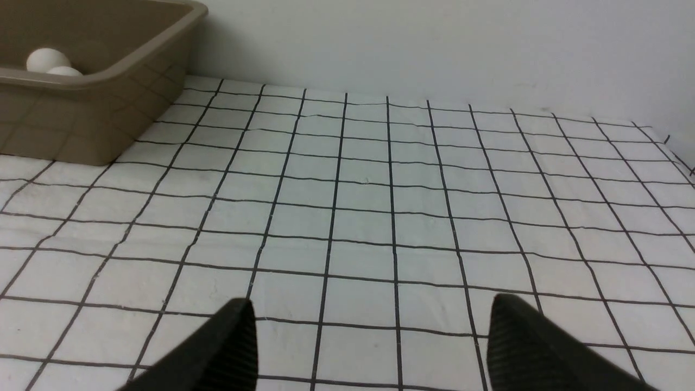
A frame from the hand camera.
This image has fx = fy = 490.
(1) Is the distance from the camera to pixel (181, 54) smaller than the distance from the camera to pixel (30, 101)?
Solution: Nope.
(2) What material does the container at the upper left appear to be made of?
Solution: It appears to be made of plastic.
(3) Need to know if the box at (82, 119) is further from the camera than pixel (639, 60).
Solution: Nope.
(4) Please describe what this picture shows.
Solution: The picture shows a white surface marked with a grid of dark lines, a brown container holding rounded white items at the upper left, and two dark gripper fingers at the bottom edge.
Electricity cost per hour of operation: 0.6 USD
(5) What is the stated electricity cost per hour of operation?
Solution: 0.6 USD
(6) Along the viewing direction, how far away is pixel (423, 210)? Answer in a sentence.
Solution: The distance between the camera and pixel (423, 210) comes out to 0.402m.
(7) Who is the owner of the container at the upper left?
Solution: The photo does not show who owns the container, so I cannot tell.
